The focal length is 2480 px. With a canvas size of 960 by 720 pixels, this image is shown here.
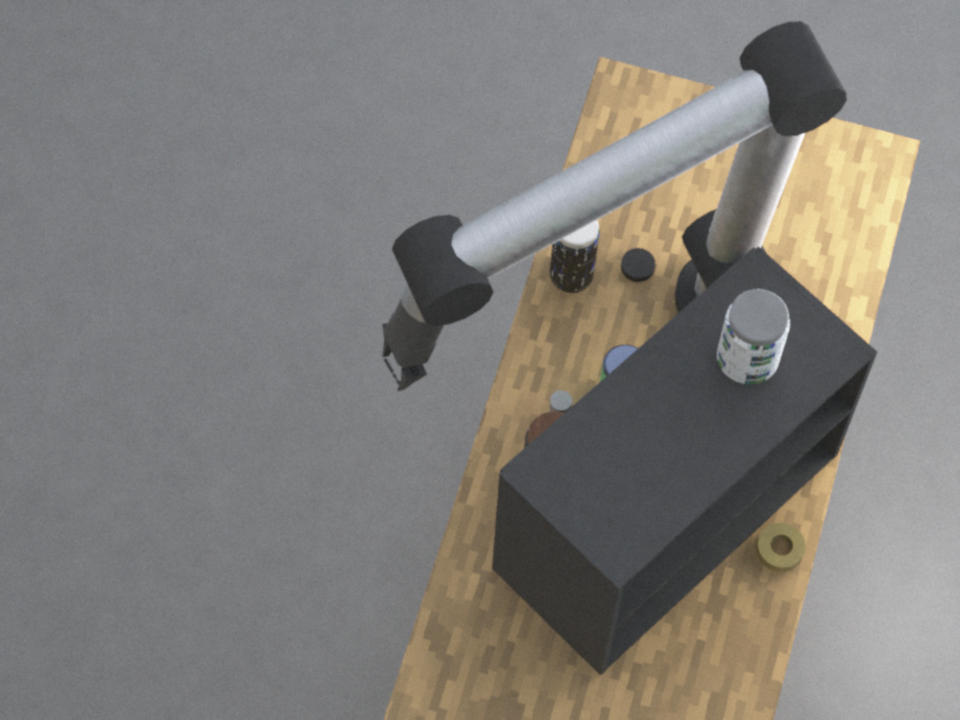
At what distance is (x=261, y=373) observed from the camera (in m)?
4.36

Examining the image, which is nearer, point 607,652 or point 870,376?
point 607,652

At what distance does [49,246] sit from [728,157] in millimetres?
1335

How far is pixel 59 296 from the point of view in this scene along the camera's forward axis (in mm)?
4412

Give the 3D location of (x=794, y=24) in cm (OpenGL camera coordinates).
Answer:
(39.9, 42.5, -314.2)

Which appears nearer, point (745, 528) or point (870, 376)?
point (745, 528)

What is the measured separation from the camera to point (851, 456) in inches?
169.82

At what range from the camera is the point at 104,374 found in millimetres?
4347

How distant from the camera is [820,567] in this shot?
13.852ft

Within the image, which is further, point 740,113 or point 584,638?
point 584,638

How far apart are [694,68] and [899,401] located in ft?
2.50

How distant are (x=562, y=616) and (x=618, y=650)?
108 millimetres

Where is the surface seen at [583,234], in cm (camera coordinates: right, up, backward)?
(14.8, 18.0, -355.4)

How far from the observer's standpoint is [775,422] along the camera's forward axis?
322.6cm

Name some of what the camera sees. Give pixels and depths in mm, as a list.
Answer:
- jar (575, 259): 3583 mm
- cylinder (560, 401): 3569 mm

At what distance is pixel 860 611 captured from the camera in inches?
164.93

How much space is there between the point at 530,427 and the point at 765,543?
1.219 feet

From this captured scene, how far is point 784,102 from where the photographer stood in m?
3.11
